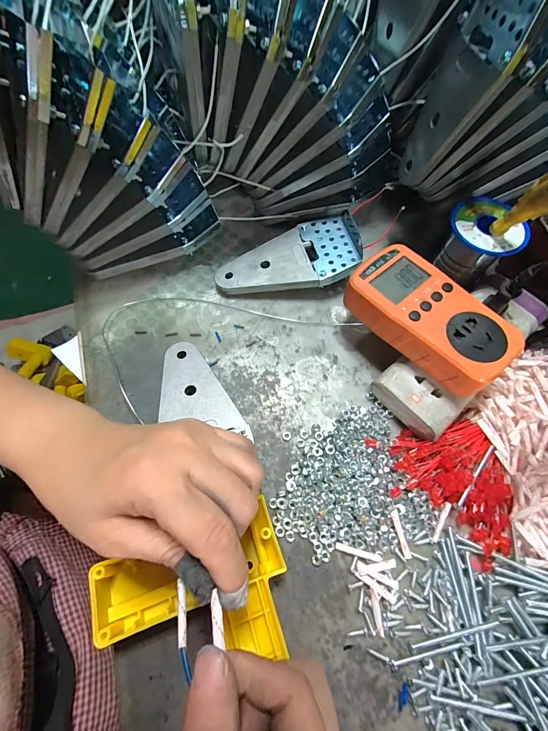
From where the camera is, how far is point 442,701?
0.645ft

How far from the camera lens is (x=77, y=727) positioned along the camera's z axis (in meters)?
0.246

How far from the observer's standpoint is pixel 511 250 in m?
0.272

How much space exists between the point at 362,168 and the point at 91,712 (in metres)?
0.515

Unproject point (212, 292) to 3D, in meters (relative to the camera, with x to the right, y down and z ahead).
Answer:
(-0.061, -0.072, 0.319)

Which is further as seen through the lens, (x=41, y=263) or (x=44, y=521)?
(x=41, y=263)

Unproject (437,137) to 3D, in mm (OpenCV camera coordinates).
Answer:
(128, -179, 254)

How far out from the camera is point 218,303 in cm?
31.3

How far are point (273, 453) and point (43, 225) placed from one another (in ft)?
0.865

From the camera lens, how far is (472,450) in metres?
0.245

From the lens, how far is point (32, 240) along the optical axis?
1.215 metres

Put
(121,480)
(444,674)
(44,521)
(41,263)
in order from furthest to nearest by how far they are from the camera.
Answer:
(41,263) → (44,521) → (444,674) → (121,480)

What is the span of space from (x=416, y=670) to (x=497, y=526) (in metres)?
0.106

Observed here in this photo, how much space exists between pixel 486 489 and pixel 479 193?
257 millimetres

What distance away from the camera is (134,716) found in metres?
0.192

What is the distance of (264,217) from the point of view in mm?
344

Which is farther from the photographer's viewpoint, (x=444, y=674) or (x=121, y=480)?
(x=444, y=674)

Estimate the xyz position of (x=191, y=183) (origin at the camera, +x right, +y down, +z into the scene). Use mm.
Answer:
(-71, -156, 279)

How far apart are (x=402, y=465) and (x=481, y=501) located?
0.187ft

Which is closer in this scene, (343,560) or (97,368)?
(343,560)

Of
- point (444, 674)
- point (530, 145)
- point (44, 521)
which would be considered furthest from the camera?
point (44, 521)

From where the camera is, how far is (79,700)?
253mm

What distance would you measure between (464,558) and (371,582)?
0.230 feet
